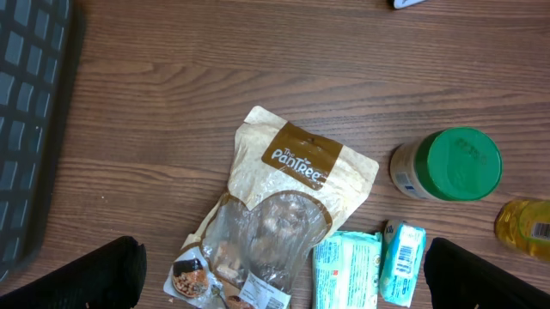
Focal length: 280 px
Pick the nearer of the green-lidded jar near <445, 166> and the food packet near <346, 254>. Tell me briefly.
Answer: It's the green-lidded jar.
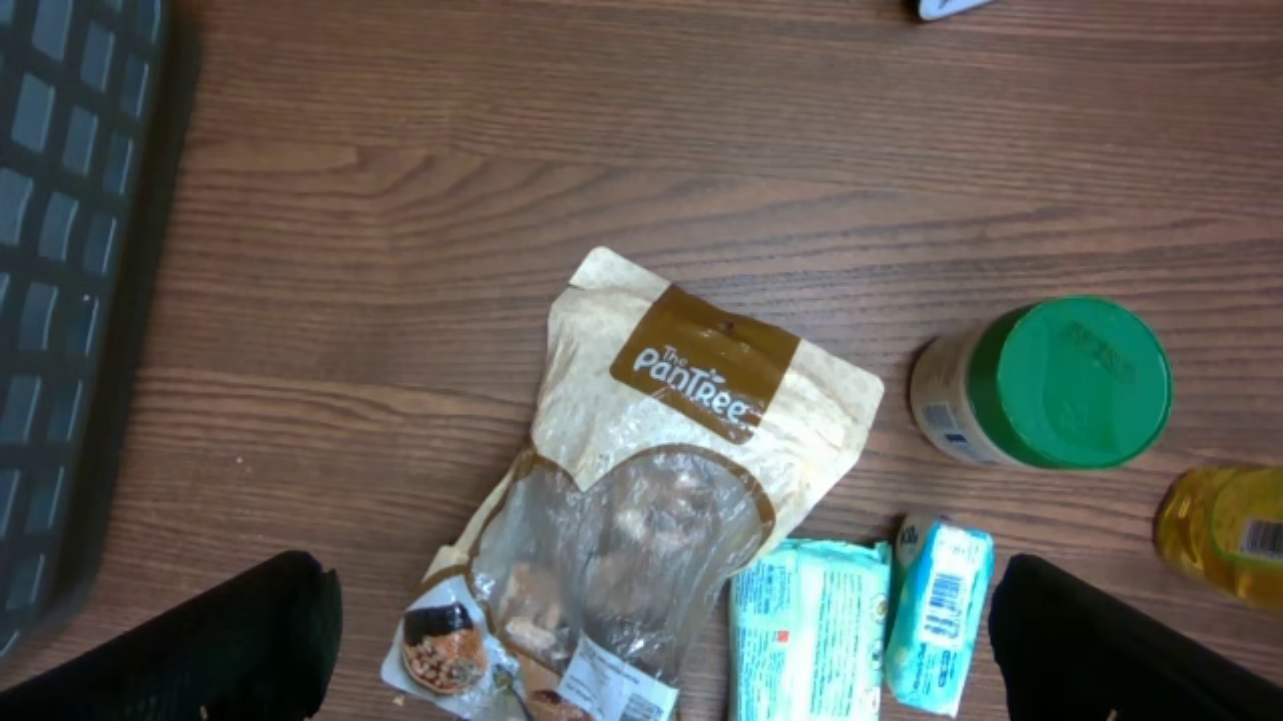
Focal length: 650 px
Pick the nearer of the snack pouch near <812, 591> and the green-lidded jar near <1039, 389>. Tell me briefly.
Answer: It's the green-lidded jar.
